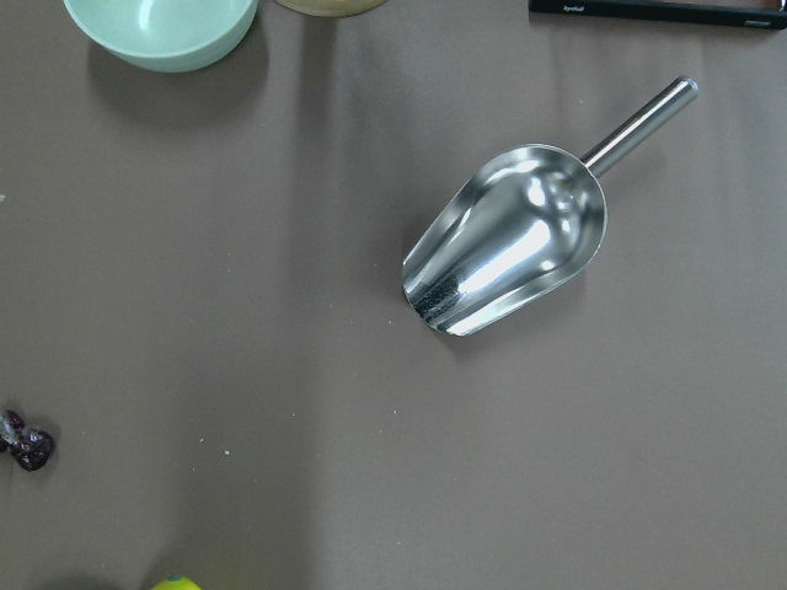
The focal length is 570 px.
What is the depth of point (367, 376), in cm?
40.0
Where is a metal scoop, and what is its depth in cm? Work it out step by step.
Location: (523, 226)
Edges: (427, 322), (638, 111)
Size in pixels = √((638 − 427)² + (322 − 111)²) = 298 px
Actual size ≈ 20.3 cm
Depth = focal length × actual size / size in pixels = 570 × 20.3 / 298 = 38.8 cm
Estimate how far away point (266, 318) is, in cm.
40.4
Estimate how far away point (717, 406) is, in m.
0.404
